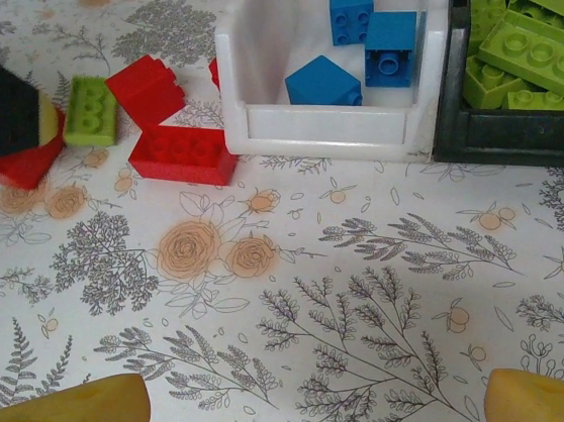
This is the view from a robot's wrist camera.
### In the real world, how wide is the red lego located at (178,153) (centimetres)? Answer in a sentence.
A grasp on the red lego located at (178,153) requires a jaw opening of about 3.6 centimetres.

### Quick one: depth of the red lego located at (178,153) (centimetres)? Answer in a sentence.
The red lego located at (178,153) sits 25.2 centimetres from the camera.

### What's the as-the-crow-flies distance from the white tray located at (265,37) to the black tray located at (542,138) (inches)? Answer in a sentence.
The Euclidean distance from the white tray located at (265,37) to the black tray located at (542,138) measures 7.0 inches.

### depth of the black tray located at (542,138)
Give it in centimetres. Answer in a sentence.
The distance from the camera to the black tray located at (542,138) is 20.2 centimetres.

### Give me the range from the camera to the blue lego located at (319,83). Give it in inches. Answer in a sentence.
The distance from the camera to the blue lego located at (319,83) is 9.7 inches.

